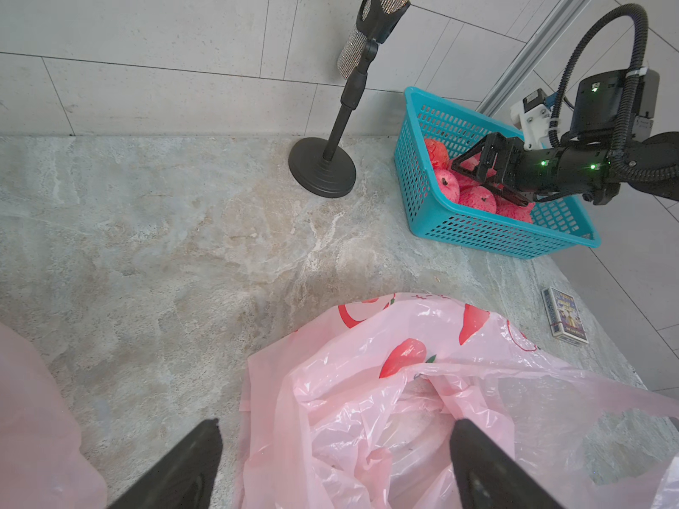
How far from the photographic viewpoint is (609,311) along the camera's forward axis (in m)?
0.56

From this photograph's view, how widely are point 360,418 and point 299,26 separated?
44.8 cm

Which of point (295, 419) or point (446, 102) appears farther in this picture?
point (446, 102)

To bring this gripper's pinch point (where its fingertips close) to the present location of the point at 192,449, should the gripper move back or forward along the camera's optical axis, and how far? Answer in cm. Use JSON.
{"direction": "back", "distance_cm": 1.9}

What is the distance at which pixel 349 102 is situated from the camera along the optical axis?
0.38 metres

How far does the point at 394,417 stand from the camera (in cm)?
30.9

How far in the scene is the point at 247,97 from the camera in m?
0.43

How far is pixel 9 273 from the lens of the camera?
0.25 m

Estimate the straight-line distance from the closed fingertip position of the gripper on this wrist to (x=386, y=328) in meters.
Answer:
0.16

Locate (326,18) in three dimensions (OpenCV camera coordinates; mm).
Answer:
(-18, -300, 398)

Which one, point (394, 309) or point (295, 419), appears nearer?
point (295, 419)

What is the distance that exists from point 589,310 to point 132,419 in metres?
0.72

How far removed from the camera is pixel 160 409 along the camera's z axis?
0.24 m

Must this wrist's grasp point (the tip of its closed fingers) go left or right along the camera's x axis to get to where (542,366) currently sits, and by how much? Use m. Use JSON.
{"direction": "right", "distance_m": 0.216}

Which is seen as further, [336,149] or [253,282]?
[336,149]

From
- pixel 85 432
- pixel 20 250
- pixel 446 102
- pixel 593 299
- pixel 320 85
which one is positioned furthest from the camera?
pixel 593 299

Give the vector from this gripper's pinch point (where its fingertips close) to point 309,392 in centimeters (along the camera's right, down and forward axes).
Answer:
(-2.2, 4.1, 11.2)

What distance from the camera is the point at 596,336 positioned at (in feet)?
1.69

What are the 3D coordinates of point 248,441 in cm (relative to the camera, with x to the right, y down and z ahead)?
(-8.2, 15.9, 25.2)

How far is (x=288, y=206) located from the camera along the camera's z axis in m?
0.40

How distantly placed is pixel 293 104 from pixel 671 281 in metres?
0.71

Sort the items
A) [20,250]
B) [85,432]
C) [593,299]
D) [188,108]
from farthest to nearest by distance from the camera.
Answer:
[593,299] > [188,108] > [20,250] > [85,432]

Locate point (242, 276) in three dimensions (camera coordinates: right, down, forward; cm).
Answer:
(-11.2, 2.4, 32.7)

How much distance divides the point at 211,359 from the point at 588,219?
61.5 centimetres

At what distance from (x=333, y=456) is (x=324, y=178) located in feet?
1.12

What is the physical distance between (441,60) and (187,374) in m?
0.61

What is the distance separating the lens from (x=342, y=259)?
39.0 centimetres
